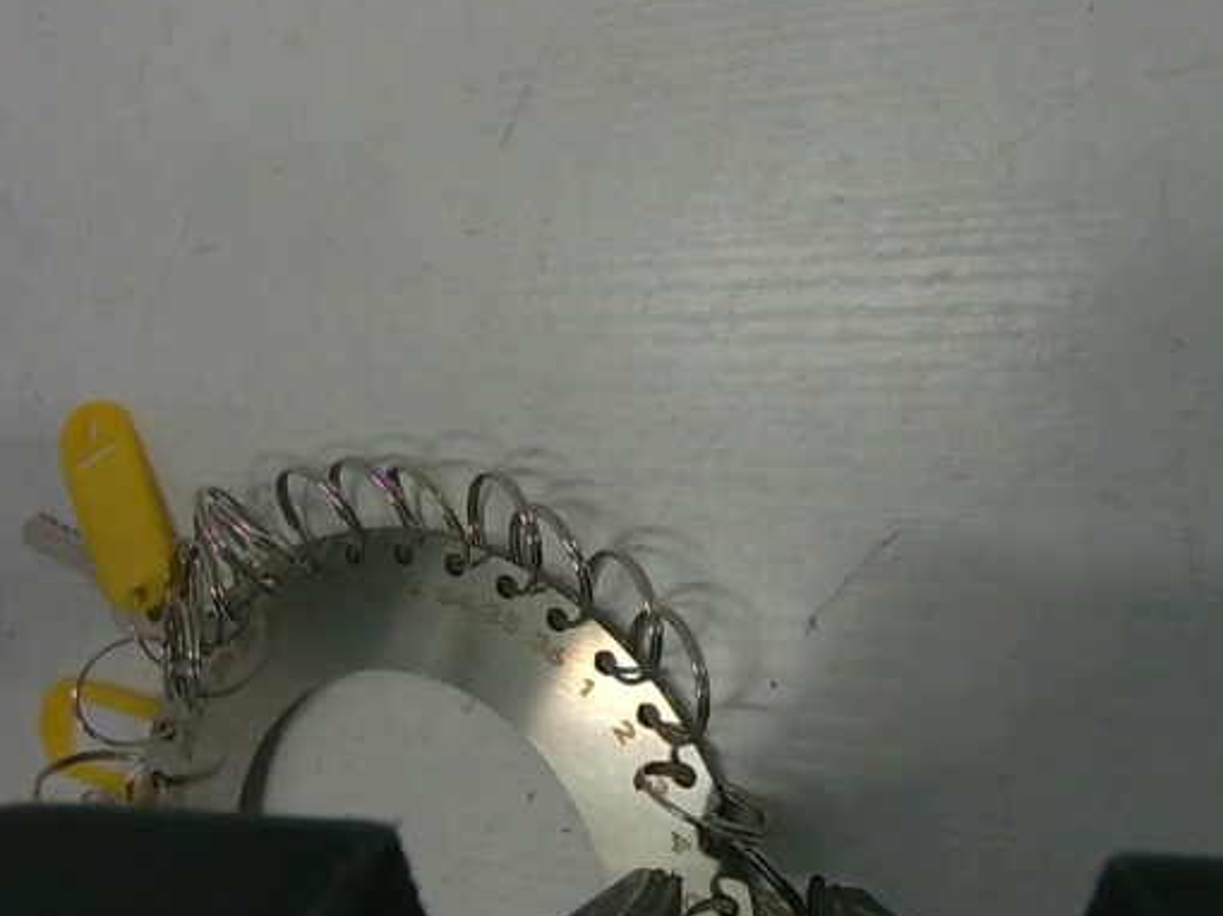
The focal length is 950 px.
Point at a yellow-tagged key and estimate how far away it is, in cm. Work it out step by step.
Location: (121, 511)
Edges: (85, 407), (152, 607)
Size in the image = sqrt((152 - 85)^2 + (607 - 407)^2) = 211 px
Real size ≈ 4.5 cm
Distance = focal length * real size / size in the image = 950 * 4.5 / 211 = 20.3 cm
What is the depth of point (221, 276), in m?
0.181
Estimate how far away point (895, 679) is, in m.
0.141
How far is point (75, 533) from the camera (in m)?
0.205
